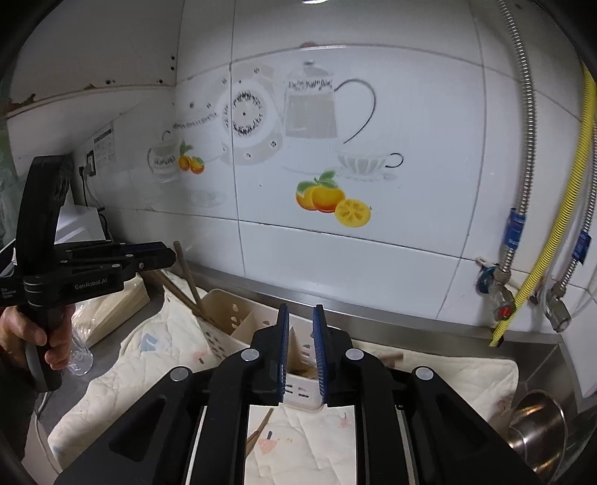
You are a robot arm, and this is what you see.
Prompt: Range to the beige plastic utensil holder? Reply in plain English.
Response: It's about 32.8cm away.

